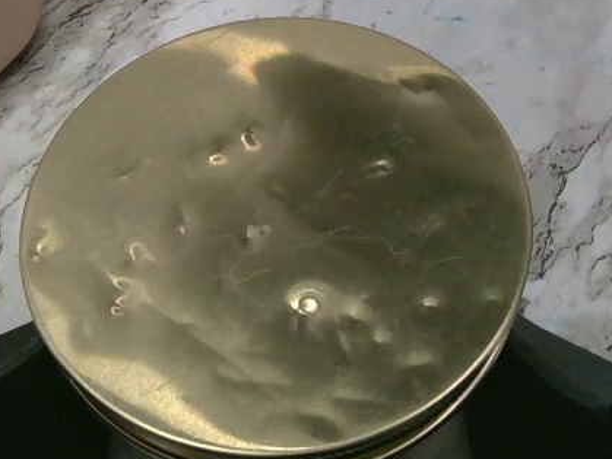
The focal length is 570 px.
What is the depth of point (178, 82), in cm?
10.4
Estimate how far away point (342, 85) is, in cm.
10.3
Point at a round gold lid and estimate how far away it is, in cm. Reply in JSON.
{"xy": [276, 227], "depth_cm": 8.9}
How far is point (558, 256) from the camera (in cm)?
16.1
